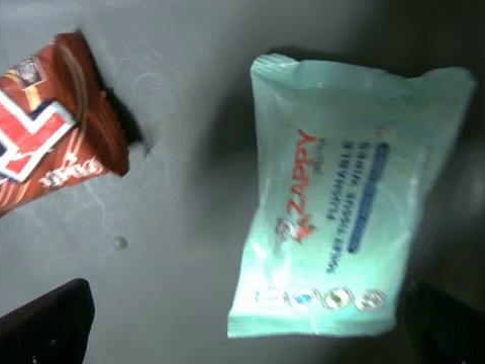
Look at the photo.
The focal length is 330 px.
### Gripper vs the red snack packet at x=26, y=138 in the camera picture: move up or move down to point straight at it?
Up.

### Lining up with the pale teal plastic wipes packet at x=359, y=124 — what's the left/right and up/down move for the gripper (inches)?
Right by 1.6 inches; up by 1.5 inches.

